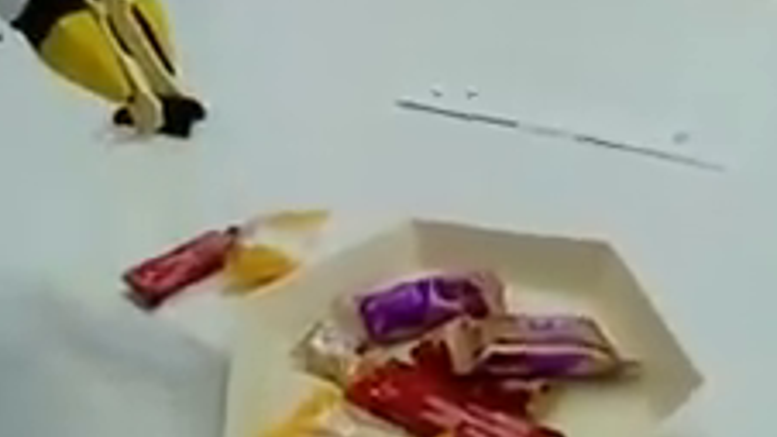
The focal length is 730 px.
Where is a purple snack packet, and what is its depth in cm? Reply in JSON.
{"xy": [390, 314], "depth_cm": 35.5}
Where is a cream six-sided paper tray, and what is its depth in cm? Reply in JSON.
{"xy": [558, 273], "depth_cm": 37.9}
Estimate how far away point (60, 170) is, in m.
0.622
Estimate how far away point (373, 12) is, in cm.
99.0
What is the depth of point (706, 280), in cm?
38.6
